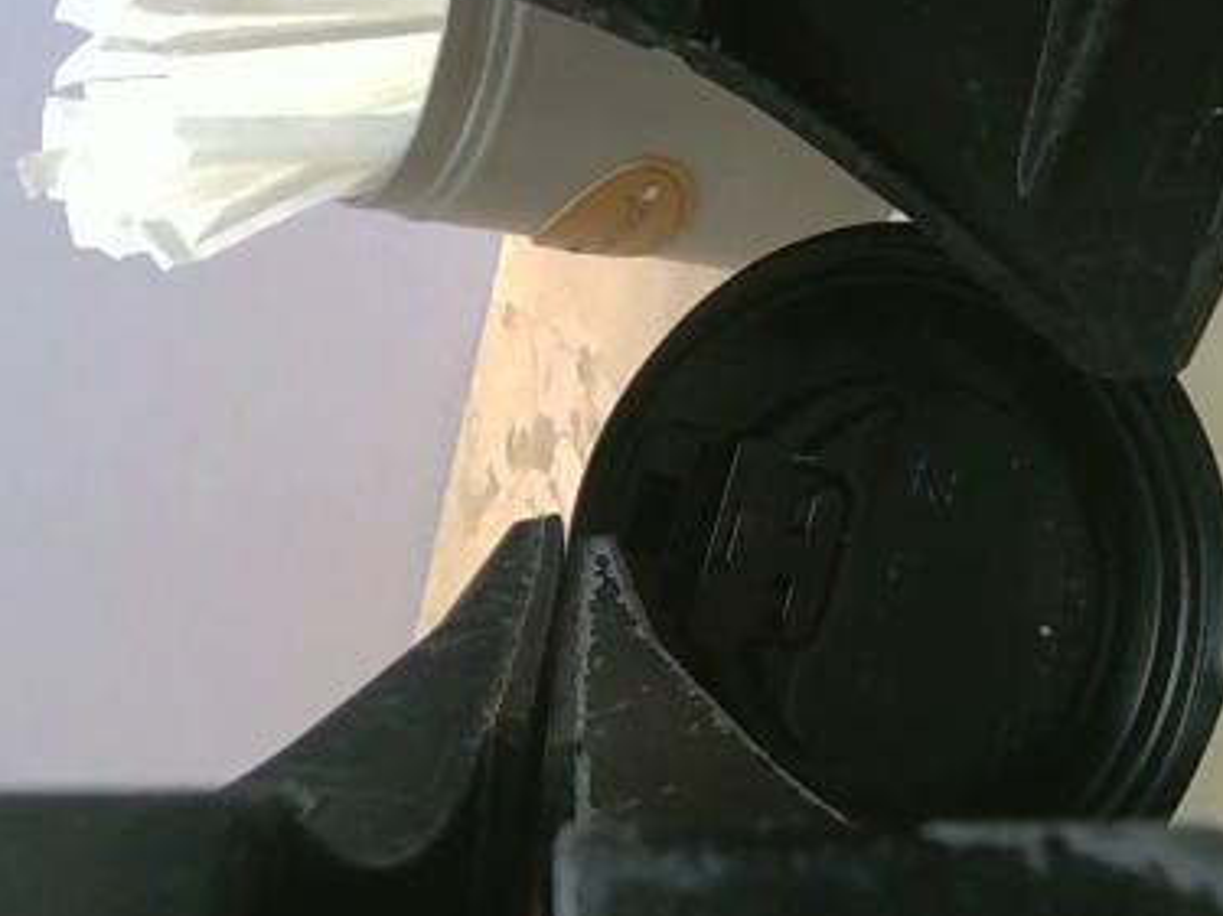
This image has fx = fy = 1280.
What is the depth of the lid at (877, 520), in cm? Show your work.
Actual span ≈ 8.7 cm
Opposite edges: (640, 379), (1215, 720)
Span in pixels = √((1215 - 640)² + (720 - 379)²) = 669 px
Depth = focal length · actual span / span in pixels = 1280 · 8.7 / 669 = 16.6 cm
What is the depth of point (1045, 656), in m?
0.17
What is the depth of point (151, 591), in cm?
59.3
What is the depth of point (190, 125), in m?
0.30
